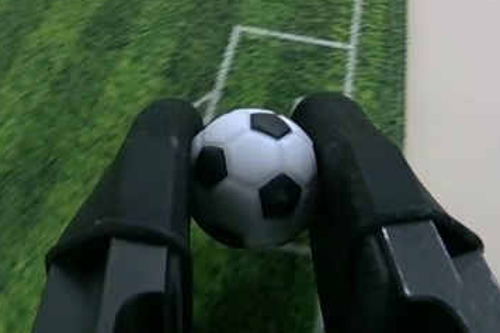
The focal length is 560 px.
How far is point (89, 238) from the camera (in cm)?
6.2
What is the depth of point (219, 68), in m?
0.139
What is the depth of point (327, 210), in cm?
7.6
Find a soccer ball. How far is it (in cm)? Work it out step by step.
Position in the image: (253, 155)
Edge pixels: (252, 108), (256, 246)
Size in pixels = √((256 - 252)² + (246 - 108)²) = 138 px
Actual size ≈ 2.1 cm
Distance from the camera = focal length · actual size / size in pixels = 560 · 2.1 / 138 = 8.5 cm
